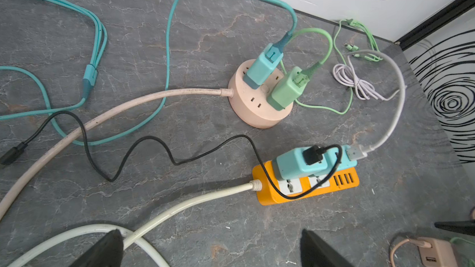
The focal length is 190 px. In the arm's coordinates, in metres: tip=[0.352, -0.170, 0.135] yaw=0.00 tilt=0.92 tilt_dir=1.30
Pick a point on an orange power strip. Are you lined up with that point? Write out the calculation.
Orange power strip: at (305, 186)
Going straight down, the gripper lands at: (169, 228)
Offset right in the image ≈ 0.166 m
Offset up in the image ≈ 0.044 m
Image right, in the arm's axes = (cos(yaw), sin(yaw)) = (cos(0.00), sin(0.00)) = (1.000, 0.000)
Image up, in the arm's axes = (-sin(yaw), cos(yaw)) = (0.000, 1.000)
Move = offset right · image right + offset up · image up = 0.166 · (1.000, 0.000) + 0.044 · (0.000, 1.000) = (0.166, 0.044) m
New position = tip + move = (0.352, -0.170) + (0.166, 0.044) = (0.518, -0.126) m
Length of the move = √(0.166² + 0.044²) = 0.172 m
Lined up (within 0.02 m)? 0.172 ≥ 0.02, so no
